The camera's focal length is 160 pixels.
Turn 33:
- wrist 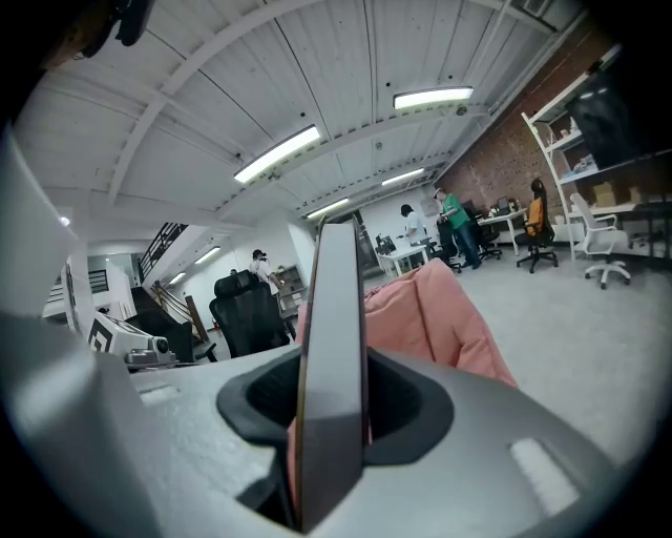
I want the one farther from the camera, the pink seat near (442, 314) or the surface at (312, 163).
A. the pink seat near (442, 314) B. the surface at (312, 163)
B. the surface at (312, 163)
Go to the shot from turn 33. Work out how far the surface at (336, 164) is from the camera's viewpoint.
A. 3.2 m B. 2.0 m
A. 3.2 m
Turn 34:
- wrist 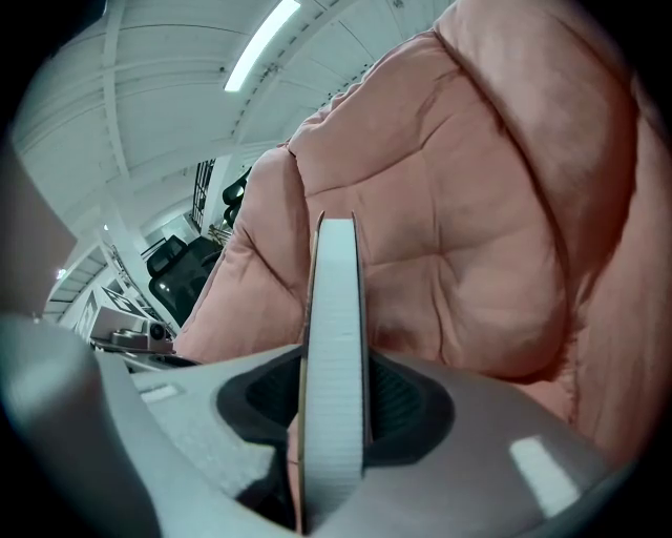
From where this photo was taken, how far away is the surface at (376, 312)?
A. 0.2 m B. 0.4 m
A. 0.2 m
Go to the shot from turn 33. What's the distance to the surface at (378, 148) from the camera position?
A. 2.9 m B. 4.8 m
A. 2.9 m
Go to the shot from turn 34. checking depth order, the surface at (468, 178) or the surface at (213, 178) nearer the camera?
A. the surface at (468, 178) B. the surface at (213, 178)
A. the surface at (468, 178)
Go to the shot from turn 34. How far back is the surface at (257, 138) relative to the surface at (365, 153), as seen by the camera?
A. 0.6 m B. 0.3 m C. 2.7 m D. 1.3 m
C. 2.7 m
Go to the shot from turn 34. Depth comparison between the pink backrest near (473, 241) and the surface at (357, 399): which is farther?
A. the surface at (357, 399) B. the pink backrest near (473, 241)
B. the pink backrest near (473, 241)
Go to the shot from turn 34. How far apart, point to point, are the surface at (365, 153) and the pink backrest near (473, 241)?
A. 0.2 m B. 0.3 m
A. 0.2 m
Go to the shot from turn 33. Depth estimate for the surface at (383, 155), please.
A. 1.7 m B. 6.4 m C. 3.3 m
C. 3.3 m
